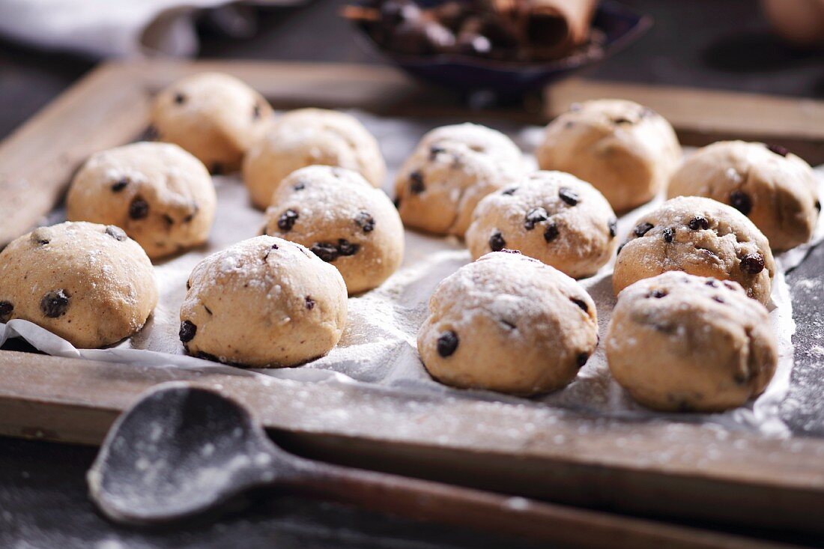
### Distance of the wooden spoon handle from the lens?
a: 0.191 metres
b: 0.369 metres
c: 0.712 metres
b

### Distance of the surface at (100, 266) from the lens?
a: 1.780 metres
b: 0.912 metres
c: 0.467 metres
c

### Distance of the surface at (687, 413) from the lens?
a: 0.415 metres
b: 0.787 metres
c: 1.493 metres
a

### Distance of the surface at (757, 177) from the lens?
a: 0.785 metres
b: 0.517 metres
b

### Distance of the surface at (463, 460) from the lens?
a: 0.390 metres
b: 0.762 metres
a

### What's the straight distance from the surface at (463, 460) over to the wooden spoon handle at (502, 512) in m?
0.027 metres

